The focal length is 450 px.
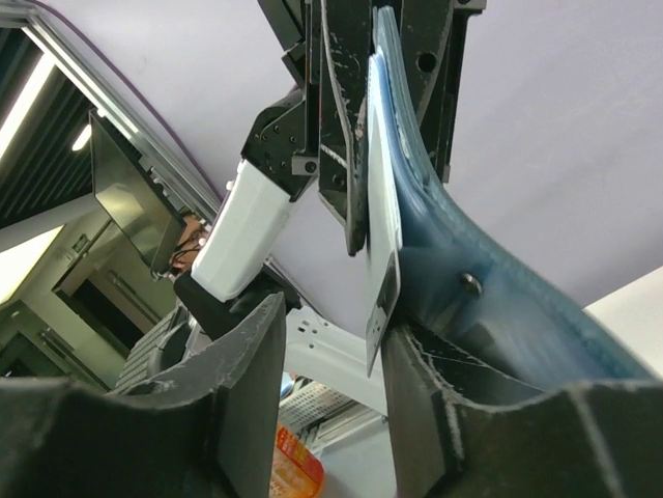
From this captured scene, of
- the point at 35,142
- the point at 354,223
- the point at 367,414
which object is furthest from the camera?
the point at 35,142

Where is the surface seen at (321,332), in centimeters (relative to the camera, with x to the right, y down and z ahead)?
(-1.0, 8.9, 47.8)

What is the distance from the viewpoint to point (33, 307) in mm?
4688

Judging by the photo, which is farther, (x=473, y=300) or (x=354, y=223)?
(x=354, y=223)

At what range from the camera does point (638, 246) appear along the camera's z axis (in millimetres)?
636

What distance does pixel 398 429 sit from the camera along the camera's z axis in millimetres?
88

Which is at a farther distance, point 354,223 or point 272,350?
point 354,223

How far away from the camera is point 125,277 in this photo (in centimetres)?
502.2

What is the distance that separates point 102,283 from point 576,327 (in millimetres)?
5567

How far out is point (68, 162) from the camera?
4039 mm

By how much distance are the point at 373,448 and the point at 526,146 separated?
540 millimetres

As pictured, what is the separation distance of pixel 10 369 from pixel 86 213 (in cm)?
178.3

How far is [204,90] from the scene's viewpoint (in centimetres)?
71.4

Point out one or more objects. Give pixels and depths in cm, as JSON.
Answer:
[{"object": "pale card", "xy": [382, 208], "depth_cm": 11.2}]

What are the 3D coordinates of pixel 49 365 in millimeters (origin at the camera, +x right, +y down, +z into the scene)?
(-2961, 1223, 4692)

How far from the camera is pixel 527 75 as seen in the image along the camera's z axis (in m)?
0.584

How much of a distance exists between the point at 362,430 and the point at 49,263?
496.7cm

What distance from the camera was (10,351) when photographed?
4.584m
